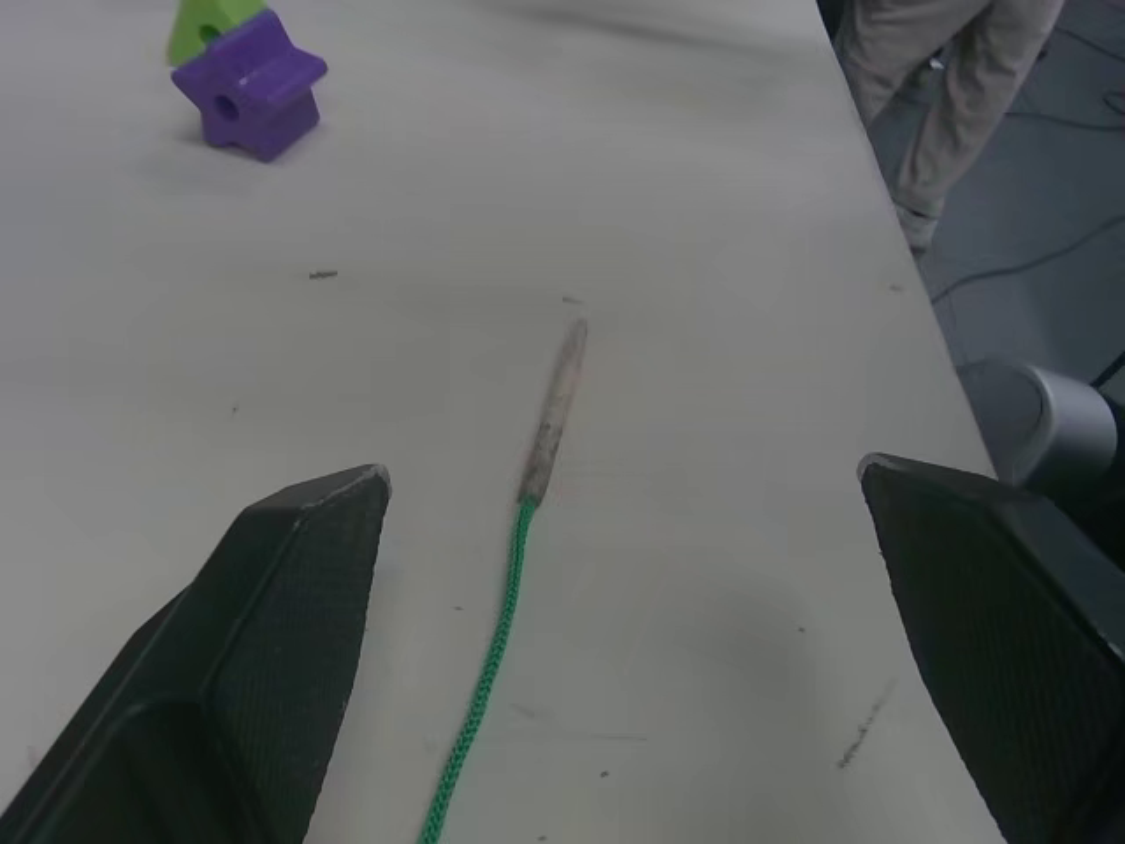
Is the purple block's width under 6.4 centimetres? Return a boolean.
true

